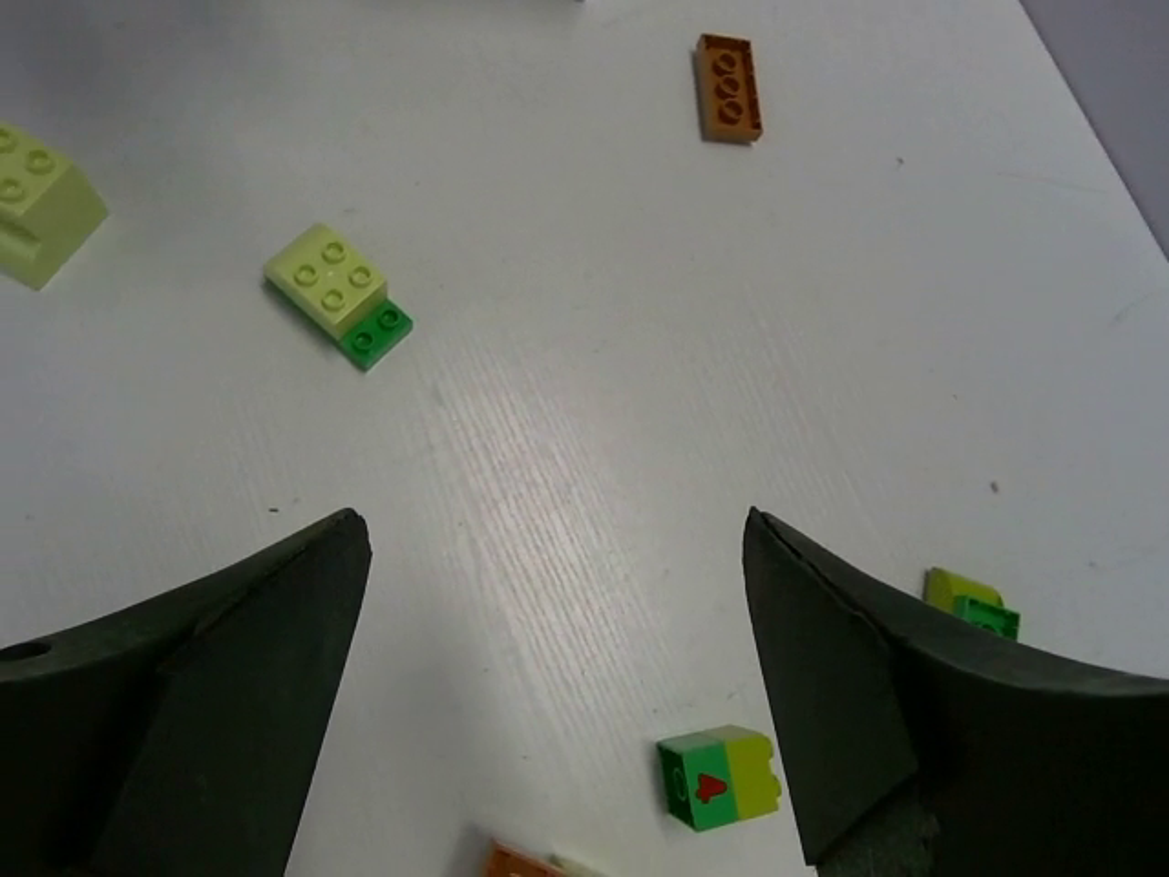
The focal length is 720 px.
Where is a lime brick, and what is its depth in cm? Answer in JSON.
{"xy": [318, 269], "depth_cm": 31.1}
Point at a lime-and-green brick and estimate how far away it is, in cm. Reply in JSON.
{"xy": [50, 209], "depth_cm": 29.1}
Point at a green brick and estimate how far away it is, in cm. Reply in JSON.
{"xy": [996, 612], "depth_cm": 34.9}
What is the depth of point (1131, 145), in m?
0.48
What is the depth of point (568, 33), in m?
0.41
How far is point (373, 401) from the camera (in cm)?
33.1
